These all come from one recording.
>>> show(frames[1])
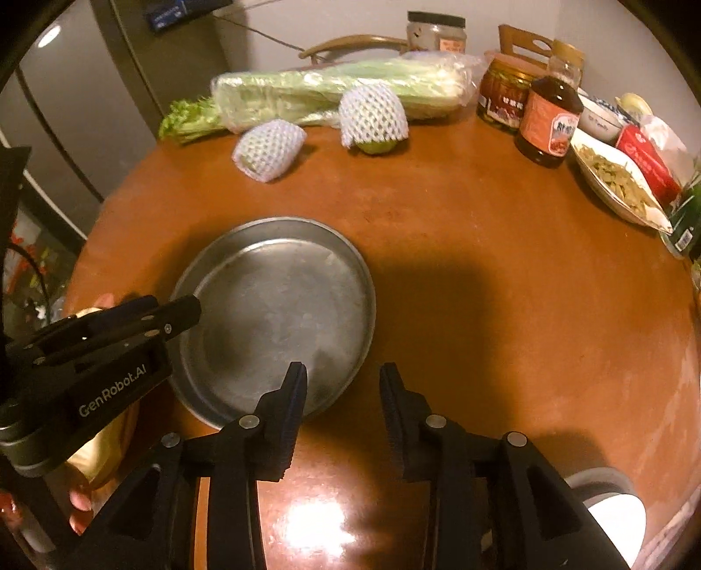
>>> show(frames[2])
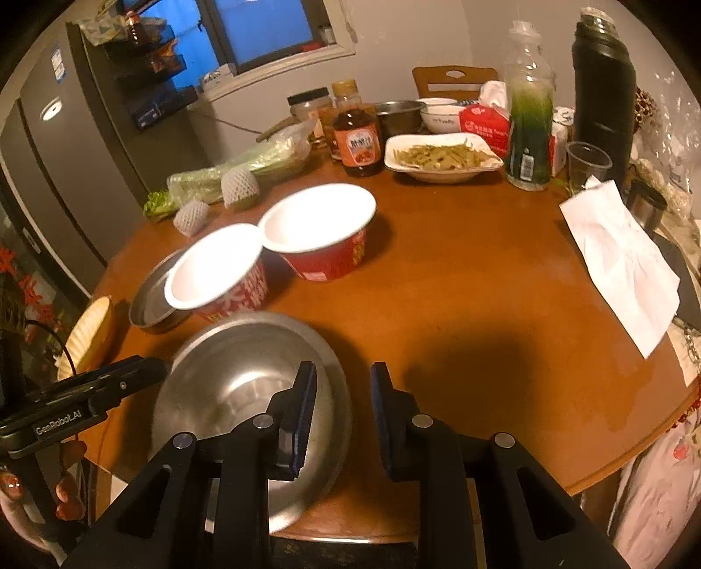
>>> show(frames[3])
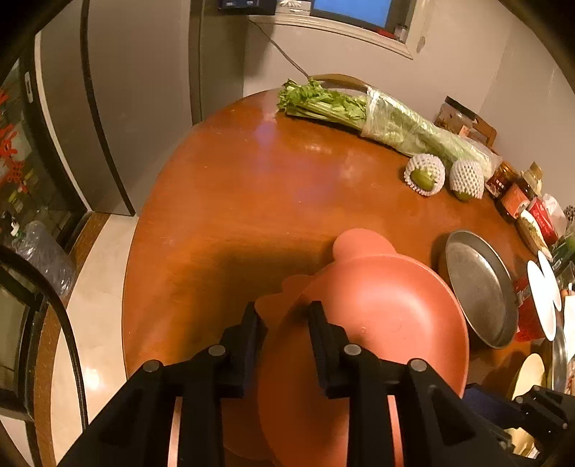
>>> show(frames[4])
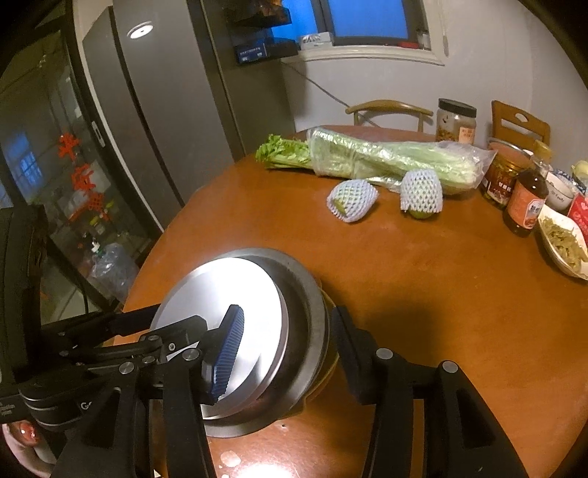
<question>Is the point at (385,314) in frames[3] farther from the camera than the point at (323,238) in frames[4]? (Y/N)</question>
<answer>N</answer>
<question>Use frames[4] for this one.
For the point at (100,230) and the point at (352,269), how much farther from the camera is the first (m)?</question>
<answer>0.954 m</answer>
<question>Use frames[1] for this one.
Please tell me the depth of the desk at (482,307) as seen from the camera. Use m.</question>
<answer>0.155 m</answer>
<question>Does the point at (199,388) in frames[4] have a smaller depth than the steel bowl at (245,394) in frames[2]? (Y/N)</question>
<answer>Y</answer>
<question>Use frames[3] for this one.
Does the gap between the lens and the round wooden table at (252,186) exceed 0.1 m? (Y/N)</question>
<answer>Y</answer>
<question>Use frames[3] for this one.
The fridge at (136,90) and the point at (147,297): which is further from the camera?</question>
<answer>The fridge at (136,90)</answer>
